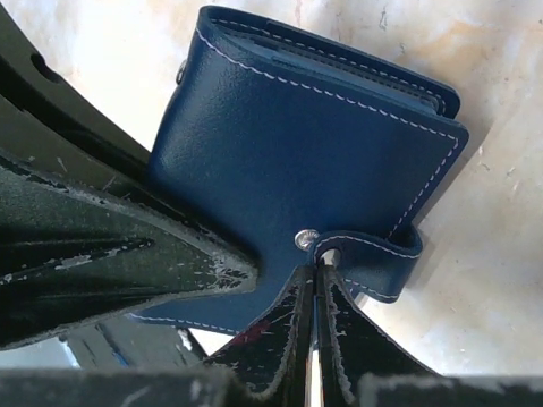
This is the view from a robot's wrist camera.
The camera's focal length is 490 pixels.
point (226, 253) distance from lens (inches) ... 5.6
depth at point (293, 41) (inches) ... 4.9
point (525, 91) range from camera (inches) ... 4.8
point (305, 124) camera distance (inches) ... 4.8
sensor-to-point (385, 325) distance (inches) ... 6.5
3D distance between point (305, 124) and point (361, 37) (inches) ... 2.2
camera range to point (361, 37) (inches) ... 6.3
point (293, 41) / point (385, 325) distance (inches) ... 3.8
